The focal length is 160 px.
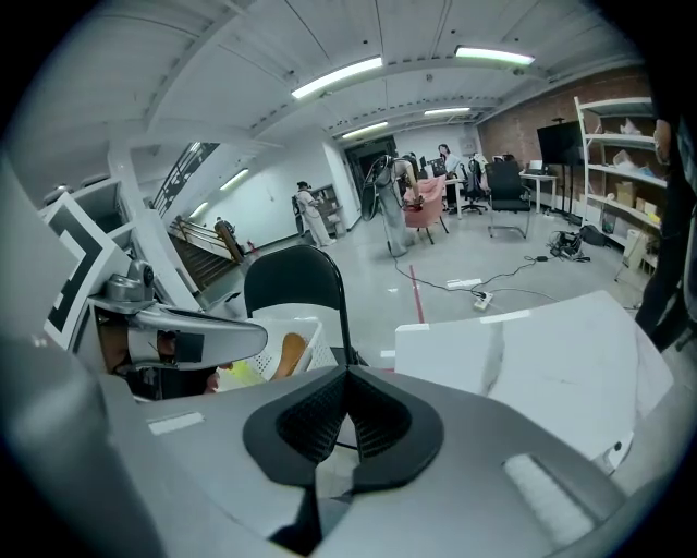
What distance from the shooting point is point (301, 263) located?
487 mm

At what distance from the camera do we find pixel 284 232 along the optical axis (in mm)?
4546

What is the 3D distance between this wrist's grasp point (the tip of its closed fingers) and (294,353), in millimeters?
443

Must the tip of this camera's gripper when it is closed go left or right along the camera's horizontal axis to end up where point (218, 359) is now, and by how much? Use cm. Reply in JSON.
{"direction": "left", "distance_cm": 8.1}

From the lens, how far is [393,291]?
1.47 metres

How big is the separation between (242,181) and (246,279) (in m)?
5.28

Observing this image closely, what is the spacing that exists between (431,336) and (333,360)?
315mm

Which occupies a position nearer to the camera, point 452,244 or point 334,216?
point 452,244

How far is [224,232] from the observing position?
3536 mm

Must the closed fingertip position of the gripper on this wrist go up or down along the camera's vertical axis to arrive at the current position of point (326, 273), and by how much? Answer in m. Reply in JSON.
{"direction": "up", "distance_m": 0.084}

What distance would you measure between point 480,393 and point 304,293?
1.817ft

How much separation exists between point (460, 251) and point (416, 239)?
31.24 inches

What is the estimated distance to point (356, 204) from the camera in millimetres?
5227

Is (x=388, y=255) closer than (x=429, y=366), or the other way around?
(x=429, y=366)

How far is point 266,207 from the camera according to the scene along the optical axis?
4248 millimetres

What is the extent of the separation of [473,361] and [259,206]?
5504mm

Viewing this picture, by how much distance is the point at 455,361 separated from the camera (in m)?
0.38

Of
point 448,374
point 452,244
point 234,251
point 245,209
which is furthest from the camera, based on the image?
point 245,209

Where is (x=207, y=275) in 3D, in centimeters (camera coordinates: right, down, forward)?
(-336.7, -22.1, 321.2)

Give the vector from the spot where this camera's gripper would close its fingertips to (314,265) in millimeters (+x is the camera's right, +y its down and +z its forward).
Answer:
(-93, -108, 361)

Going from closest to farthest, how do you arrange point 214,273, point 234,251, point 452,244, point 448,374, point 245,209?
point 448,374, point 452,244, point 214,273, point 234,251, point 245,209

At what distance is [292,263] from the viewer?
19.72 inches

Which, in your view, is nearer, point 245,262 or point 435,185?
point 435,185

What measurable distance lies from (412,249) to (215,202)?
625.9 cm

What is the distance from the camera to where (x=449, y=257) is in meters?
1.67

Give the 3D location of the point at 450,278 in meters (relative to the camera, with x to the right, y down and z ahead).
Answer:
(0.924, -0.054, 1.363)

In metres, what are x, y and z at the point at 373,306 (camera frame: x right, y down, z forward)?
(0.205, 0.191, 1.388)
